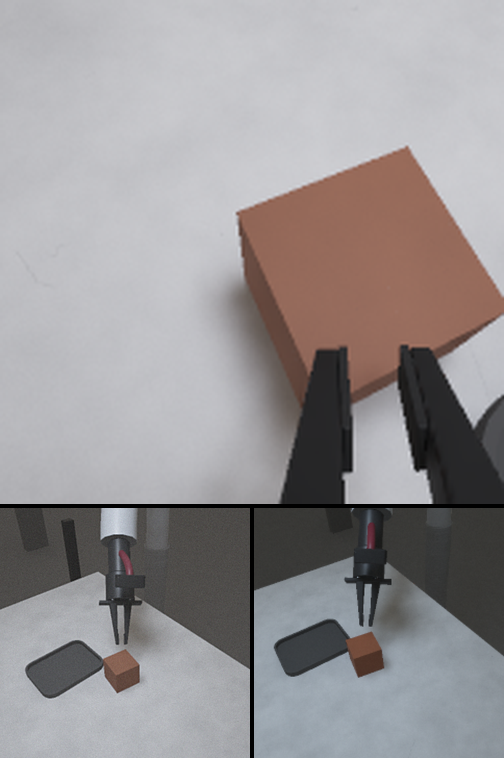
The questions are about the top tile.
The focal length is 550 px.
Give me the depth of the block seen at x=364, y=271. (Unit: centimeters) 13.9 centimeters.
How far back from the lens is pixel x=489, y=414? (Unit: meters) 0.167 meters.
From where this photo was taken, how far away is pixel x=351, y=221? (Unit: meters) 0.144 meters.
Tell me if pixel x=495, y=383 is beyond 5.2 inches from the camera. Yes.
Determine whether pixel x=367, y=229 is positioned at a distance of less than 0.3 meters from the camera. Yes.
